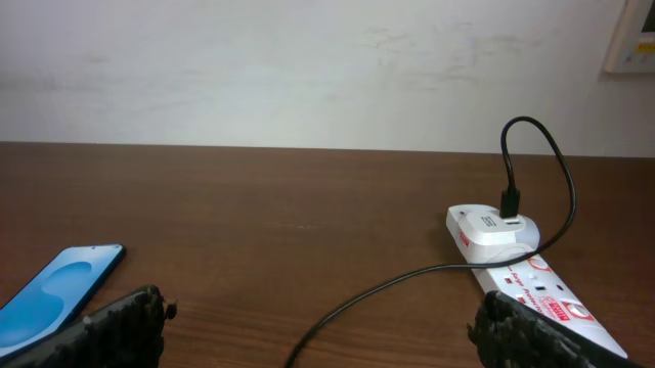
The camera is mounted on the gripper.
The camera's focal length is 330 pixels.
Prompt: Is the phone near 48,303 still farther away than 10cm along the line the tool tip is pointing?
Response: Yes.

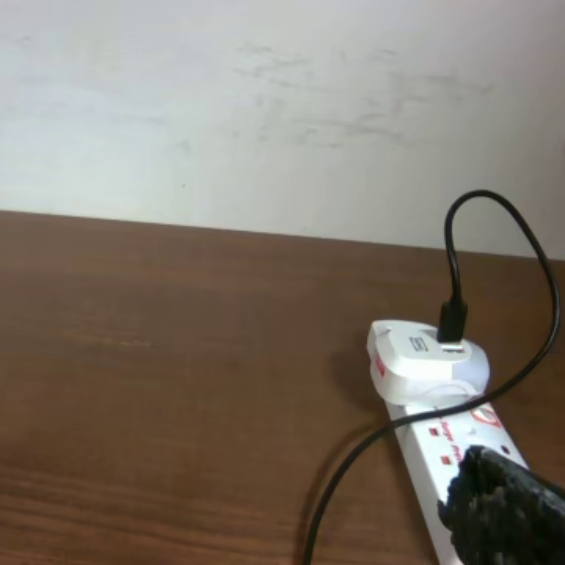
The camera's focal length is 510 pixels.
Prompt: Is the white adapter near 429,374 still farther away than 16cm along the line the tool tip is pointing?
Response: Yes.

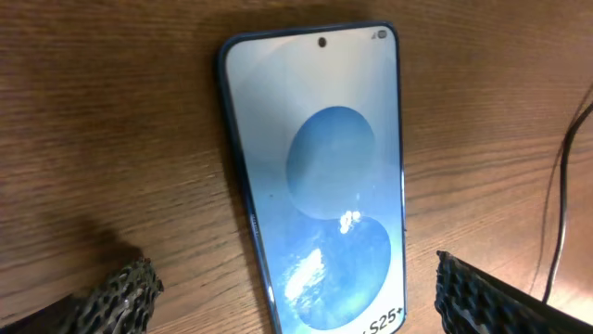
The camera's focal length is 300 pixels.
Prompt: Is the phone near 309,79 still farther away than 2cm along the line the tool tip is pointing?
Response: Yes.

